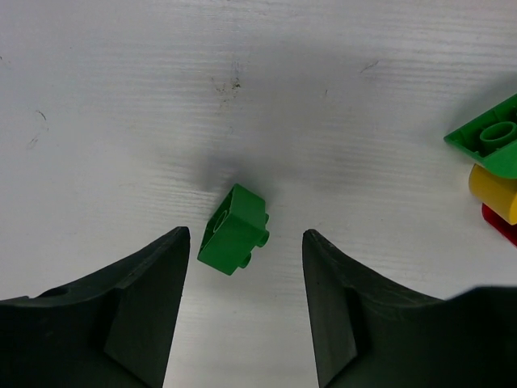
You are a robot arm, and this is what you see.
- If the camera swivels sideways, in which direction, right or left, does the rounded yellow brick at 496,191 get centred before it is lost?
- Right.
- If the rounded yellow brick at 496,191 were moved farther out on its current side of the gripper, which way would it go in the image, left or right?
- Right.
